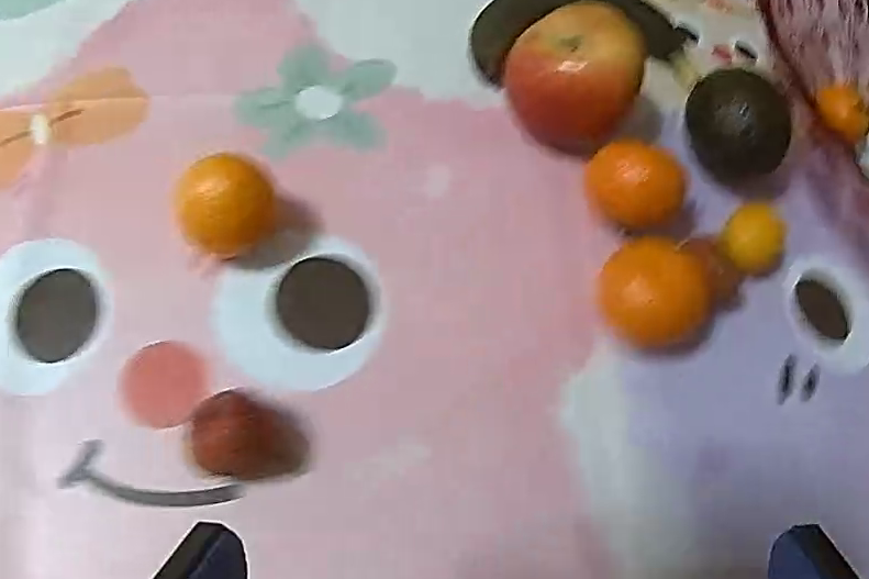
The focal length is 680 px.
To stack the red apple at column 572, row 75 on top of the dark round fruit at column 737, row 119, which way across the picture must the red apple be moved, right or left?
Right.
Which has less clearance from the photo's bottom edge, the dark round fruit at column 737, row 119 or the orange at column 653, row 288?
The orange.
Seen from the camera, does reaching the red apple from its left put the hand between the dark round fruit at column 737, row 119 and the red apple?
No.
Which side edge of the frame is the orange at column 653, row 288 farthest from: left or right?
Left.
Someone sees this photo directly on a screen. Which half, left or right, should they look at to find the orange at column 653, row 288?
Right.
